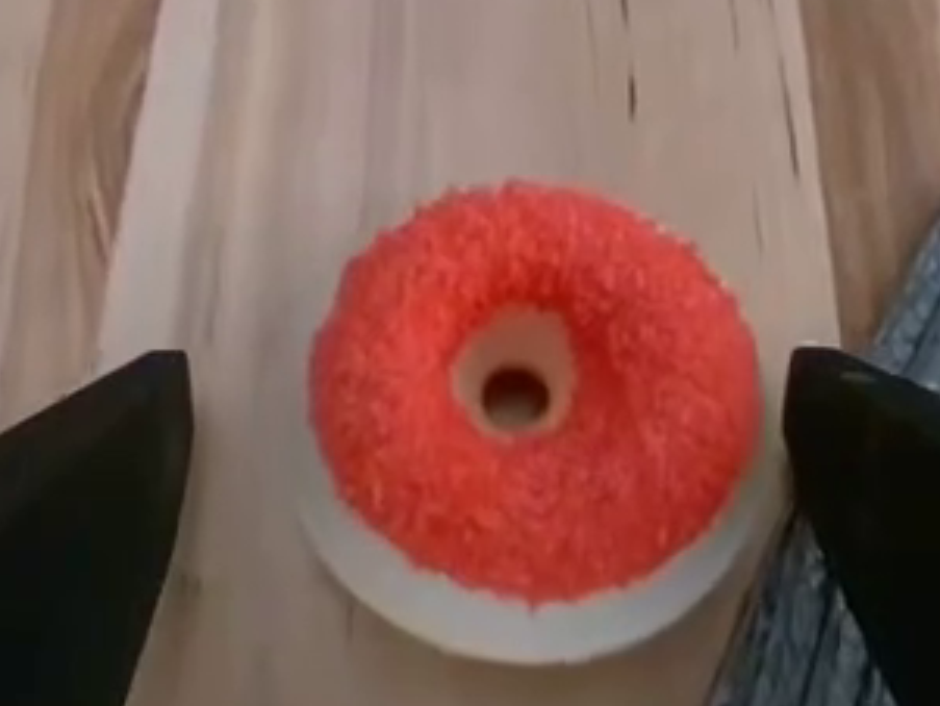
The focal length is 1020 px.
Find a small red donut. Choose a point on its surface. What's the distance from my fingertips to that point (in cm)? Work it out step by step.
Where the fingertips would meet: pixel (498, 389), depth ≈ 10.9 cm
Small red donut: pixel (526, 292), depth ≈ 10.4 cm
Forward = object depth − fingertip depth = 10.4 − 10.9 = -0.5 cm
Right of the fingertips ≈ 0.2 cm
Down from the fingertips ≈ -1.1 cm
Straight-line distance = √(forward² + right² + down²) = √((-0.5)² + 0.2² + (-1.1)²) = 1.2 cm
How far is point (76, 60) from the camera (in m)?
0.144
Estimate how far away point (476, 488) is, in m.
0.092
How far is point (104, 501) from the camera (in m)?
0.082
